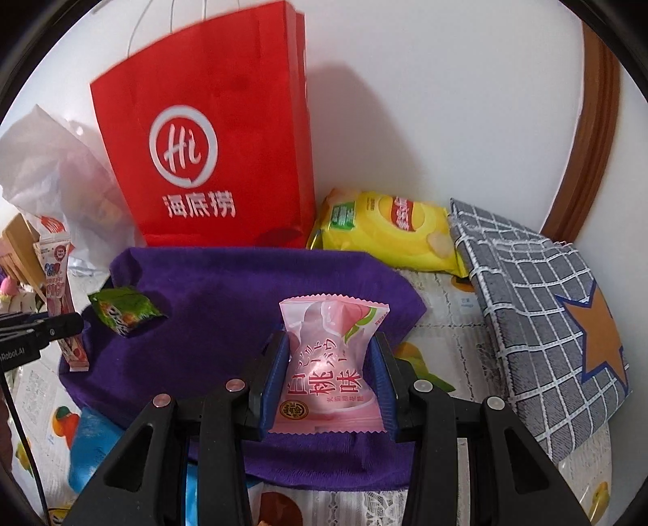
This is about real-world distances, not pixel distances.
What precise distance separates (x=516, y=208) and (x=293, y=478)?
1.579ft

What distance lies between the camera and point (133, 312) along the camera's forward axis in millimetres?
200

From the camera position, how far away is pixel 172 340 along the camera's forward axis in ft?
0.697

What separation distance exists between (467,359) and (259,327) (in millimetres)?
202

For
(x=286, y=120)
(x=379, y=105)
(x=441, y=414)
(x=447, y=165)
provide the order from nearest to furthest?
(x=441, y=414) → (x=286, y=120) → (x=379, y=105) → (x=447, y=165)

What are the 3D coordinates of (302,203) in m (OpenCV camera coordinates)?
(-0.025, -0.069, 0.232)

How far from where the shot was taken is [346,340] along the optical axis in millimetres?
107

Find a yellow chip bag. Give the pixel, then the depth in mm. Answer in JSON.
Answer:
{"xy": [387, 231], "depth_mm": 270}

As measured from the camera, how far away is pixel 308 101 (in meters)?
0.256

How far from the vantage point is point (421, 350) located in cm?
21.1

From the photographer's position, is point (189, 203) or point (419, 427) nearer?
point (419, 427)

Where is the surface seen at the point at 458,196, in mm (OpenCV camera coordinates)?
(200, -123, 336)

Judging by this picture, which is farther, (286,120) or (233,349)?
(233,349)

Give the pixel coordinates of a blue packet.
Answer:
(91,448)

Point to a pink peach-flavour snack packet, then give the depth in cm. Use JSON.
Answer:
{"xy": [330, 365], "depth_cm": 9.9}

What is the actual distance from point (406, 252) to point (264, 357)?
21.1 cm

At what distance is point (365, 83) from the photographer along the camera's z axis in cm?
23.7

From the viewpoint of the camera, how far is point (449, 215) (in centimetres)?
26.6

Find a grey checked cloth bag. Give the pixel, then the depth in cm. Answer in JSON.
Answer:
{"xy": [539, 324], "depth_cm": 20.0}

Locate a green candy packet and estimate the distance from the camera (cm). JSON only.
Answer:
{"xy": [123, 309], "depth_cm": 19.1}

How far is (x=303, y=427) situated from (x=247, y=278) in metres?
0.203

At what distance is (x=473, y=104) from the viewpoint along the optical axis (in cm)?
23.6
